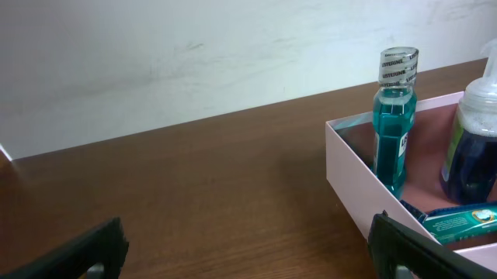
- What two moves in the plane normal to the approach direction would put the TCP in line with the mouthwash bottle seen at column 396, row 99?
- right by 141 millimetres, then up by 2 millimetres
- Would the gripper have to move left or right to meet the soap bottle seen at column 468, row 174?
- right
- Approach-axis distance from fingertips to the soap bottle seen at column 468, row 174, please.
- 147 millimetres
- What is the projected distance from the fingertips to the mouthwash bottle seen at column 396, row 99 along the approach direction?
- 161 millimetres
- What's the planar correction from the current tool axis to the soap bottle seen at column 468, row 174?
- right by 229 millimetres, then down by 75 millimetres
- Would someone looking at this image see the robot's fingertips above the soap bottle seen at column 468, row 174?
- no
